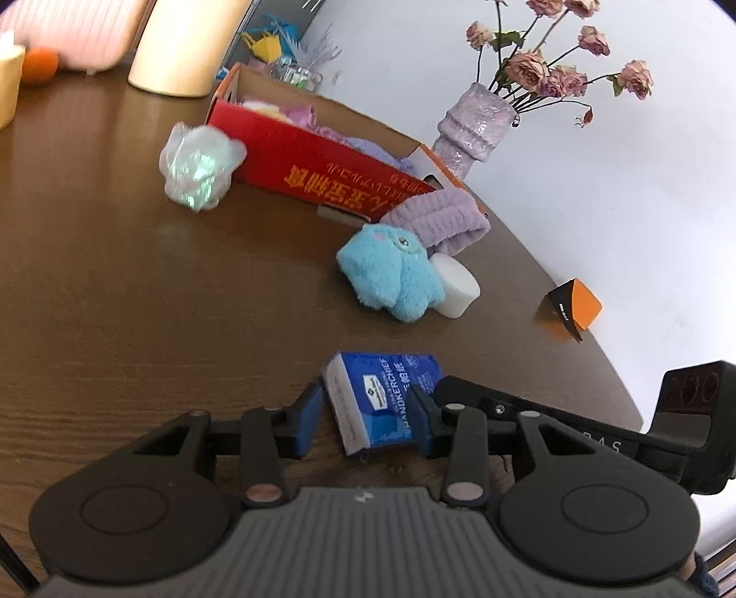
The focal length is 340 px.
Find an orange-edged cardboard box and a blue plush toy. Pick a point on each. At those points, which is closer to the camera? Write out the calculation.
Orange-edged cardboard box: at (302, 164), depth ≈ 28.0 cm
Blue plush toy: at (387, 267), depth ≈ 24.7 cm
Comparison: 24.7 < 28.0
Answer: blue plush toy
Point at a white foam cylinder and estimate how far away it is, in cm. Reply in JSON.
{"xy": [461, 285], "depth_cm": 29.8}
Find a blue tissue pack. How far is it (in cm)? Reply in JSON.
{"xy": [366, 387], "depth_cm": 16.6}
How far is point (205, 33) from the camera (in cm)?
29.8
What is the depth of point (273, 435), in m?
0.086
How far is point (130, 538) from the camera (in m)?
0.036
